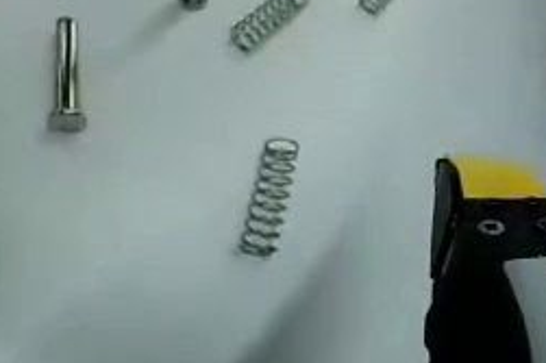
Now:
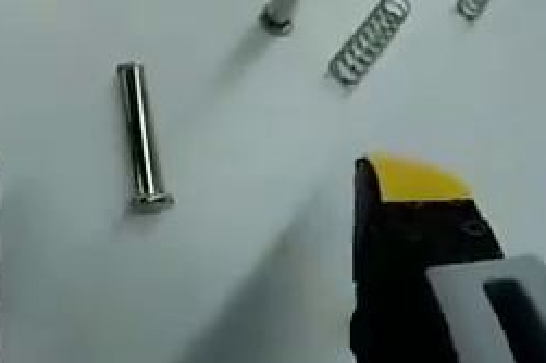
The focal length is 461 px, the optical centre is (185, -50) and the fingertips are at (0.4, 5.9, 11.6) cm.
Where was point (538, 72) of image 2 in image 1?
[438, 62]
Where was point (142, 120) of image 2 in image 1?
[70, 58]
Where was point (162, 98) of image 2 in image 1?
[88, 48]
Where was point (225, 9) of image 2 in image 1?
out of view
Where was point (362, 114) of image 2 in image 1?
[257, 77]
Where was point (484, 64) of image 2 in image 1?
[384, 52]
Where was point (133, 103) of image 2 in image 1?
[67, 45]
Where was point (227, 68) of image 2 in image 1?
[146, 32]
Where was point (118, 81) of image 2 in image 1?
[56, 30]
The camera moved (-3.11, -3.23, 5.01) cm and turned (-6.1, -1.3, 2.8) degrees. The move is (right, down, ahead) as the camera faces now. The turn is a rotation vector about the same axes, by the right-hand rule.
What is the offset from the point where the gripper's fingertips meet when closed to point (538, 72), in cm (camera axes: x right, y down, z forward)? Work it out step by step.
In image 1: (438, 62)
Lens distortion: too large to triangulate
Depth: about 18.6 cm
Right of the camera: about 18.9 cm
Down from the camera: about 6.5 cm
Offset = (right, down, depth) - fingertips = (18.9, 6.5, 18.6) - (0.4, 5.9, 11.6) = (18.5, 0.6, 7.0) cm
Would the fingertips close on that exact spot? no
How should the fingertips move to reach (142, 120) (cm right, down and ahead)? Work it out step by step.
In image 1: (70, 58)
Lens distortion: small
Corrected for the turn = (70, 58) rotated by (6.1, 1.3, -2.8) degrees = (87, 12)
Shift in y = 12 - 120 = -108 px
Pixels from centre = 12 - (-50) = 62 px
Depth = (focal length * move down - pixels from centre * move ahead) / shift = (461 * (-3.23) - 62 * 5.01) / (-108) = (-1489.03 - 310.62) / (-108) = -1799.65 / (-108) = 16.7 cm
Right of the camera: about -1.6 cm
Down from the camera: about 6.5 cm
Offset = (right, down, depth) - fingertips = (-1.6, 6.5, 16.7) - (0.4, 5.9, 11.6) = (-2.0, 0.6, 5.1) cm
Would the fingertips close on that exact spot? no
